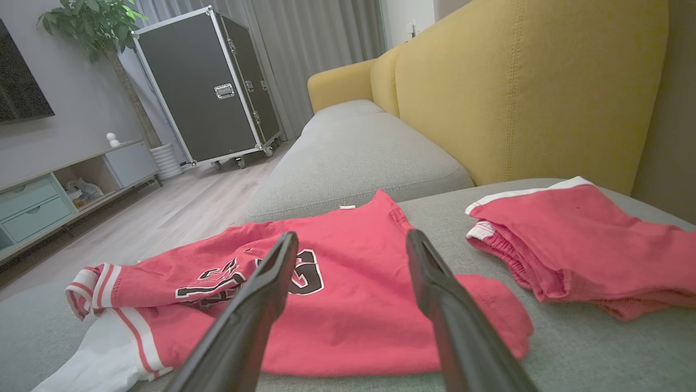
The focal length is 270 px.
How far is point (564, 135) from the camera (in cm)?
48.6
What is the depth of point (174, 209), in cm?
193.3
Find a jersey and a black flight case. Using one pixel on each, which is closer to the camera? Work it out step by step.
Jersey: at (337, 305), depth: about 21.5 cm
Black flight case: at (206, 87), depth: about 229.9 cm
Comparison: 21.5 < 229.9
Answer: jersey
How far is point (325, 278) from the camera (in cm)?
26.2
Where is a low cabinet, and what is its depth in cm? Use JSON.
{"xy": [48, 191], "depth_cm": 169.5}
